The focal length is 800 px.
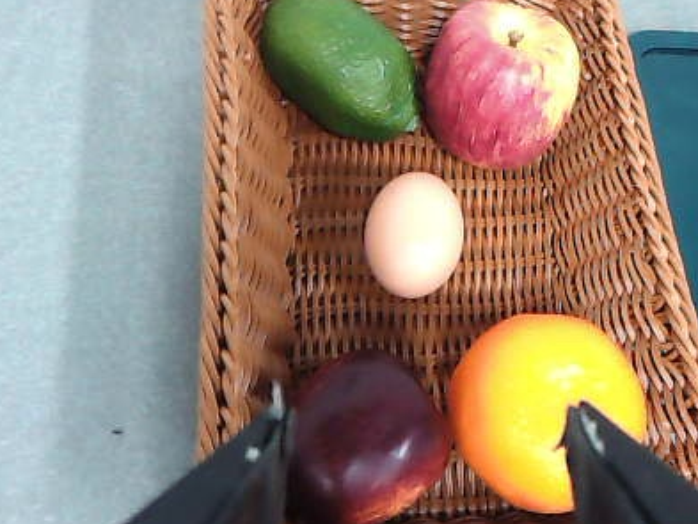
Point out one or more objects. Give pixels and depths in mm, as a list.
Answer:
- green avocado (340, 61): 358 mm
- red-yellow apple (501, 82): 343 mm
- dark purple fruit (364, 437): 286 mm
- tan egg (414, 231): 342 mm
- wicker basket (244, 256): 323 mm

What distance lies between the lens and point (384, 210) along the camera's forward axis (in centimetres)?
35.0

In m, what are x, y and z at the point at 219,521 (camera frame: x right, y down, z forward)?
(-0.014, 0.029, 0.094)

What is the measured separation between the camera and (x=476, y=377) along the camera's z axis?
0.31 meters

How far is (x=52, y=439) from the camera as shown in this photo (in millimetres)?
346

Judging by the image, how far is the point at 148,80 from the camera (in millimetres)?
415

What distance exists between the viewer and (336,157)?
0.40 metres

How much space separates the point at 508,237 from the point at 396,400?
0.430 feet

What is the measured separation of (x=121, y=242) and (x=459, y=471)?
0.599ft

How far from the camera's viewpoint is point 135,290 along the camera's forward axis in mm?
373

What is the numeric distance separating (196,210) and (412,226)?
110 mm

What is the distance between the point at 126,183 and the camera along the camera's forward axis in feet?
1.29

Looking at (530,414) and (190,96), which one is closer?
(530,414)

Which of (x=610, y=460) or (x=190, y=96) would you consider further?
(x=190, y=96)

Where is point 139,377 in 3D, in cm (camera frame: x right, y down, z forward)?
(-8.8, 4.9, 35.8)

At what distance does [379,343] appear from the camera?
0.36 m

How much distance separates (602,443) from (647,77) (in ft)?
1.27

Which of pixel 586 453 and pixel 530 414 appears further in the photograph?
pixel 530 414
